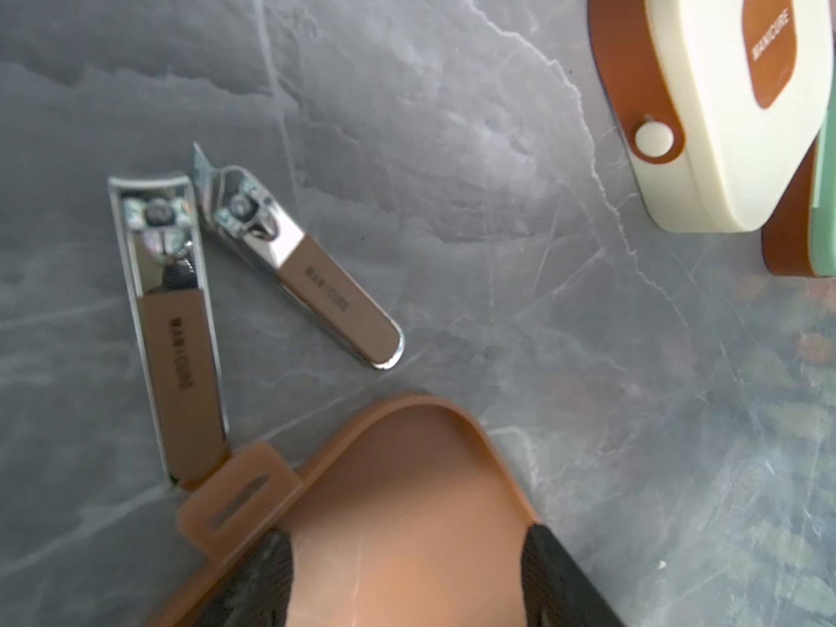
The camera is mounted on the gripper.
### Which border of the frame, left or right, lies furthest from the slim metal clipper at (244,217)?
Right.

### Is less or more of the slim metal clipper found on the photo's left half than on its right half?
More.

